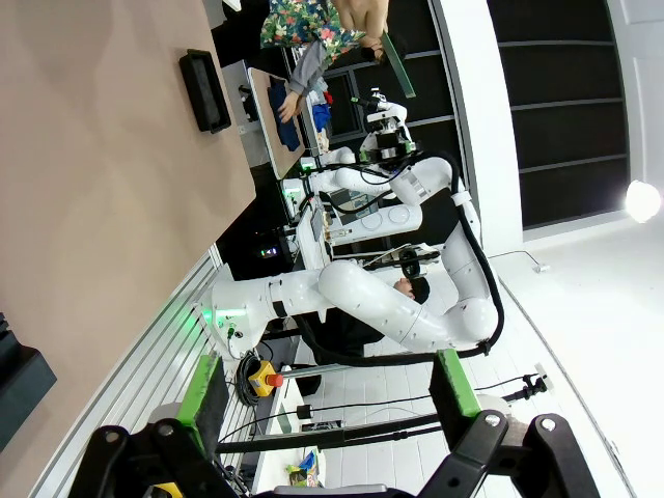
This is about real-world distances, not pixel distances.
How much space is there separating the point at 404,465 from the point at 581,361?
5.896 feet

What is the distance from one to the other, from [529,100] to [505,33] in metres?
0.96

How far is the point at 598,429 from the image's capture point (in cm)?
202.7

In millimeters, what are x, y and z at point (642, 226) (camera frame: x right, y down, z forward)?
(4781, -430, 4343)

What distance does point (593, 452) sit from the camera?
6.185 feet

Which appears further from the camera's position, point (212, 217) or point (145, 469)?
point (212, 217)

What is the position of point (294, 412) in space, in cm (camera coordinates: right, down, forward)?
(-12.3, 52.2, 116.8)

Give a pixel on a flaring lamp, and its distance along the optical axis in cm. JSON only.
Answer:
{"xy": [642, 200], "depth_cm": 219.6}

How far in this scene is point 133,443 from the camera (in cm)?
9.0

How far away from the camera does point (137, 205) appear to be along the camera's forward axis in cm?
46.1

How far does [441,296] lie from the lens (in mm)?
4240

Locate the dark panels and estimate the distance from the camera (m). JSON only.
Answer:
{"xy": [560, 105], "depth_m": 4.299}

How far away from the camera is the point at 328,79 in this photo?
14.160 feet

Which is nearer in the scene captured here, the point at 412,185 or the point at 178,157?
the point at 178,157

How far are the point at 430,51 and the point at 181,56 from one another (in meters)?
4.40

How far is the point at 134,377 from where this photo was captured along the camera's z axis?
564 millimetres

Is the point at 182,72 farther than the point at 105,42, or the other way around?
the point at 182,72

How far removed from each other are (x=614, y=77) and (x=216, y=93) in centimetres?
612.3

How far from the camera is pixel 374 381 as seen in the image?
3.36m
